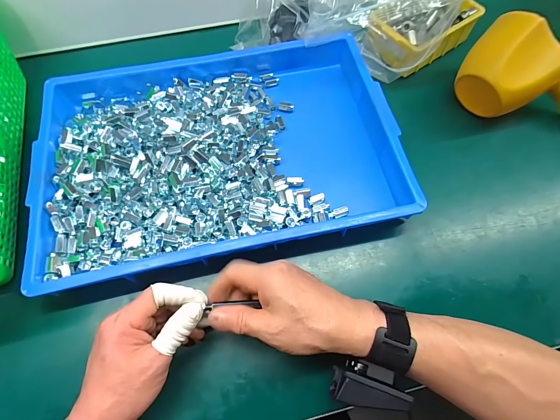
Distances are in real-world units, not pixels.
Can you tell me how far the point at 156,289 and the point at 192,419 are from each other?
13.4 centimetres

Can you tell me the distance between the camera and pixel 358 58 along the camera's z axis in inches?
17.01

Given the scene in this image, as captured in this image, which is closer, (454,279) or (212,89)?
(454,279)

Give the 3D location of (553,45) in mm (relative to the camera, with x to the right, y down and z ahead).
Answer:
(309, -185, 341)

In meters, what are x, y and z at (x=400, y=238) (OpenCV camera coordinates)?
(0.146, 0.035, 0.367)

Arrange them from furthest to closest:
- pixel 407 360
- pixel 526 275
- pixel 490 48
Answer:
pixel 490 48
pixel 526 275
pixel 407 360

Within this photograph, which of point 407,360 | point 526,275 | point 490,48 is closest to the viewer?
point 407,360

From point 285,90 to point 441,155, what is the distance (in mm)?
243

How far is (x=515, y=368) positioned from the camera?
24.2cm

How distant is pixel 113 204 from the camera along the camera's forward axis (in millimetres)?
369

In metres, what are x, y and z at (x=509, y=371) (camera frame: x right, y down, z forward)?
(0.188, 0.132, 0.242)

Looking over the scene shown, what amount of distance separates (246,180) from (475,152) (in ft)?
1.02

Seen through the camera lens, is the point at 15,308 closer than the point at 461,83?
Yes

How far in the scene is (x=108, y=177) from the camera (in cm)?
37.7

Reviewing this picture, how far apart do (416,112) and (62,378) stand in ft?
1.83

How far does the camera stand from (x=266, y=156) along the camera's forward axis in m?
0.40

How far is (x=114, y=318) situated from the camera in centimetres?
27.1

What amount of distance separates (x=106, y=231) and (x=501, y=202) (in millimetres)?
483

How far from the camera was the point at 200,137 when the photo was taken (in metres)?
0.39

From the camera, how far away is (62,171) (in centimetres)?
38.1

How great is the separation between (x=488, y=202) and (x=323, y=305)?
275 millimetres

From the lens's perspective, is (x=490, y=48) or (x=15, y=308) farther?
(x=490, y=48)

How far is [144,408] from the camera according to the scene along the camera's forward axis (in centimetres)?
26.3
